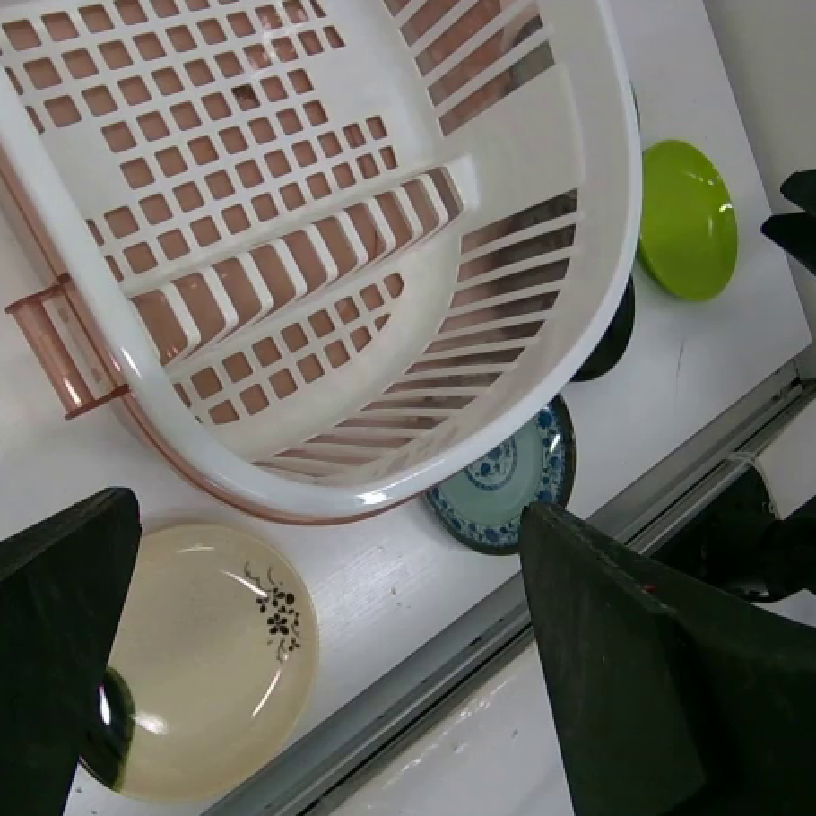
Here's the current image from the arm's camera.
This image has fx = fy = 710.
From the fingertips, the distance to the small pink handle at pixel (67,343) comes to 147 millimetres.
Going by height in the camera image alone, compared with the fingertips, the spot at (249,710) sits lower.
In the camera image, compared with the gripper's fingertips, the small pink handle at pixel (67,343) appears higher.
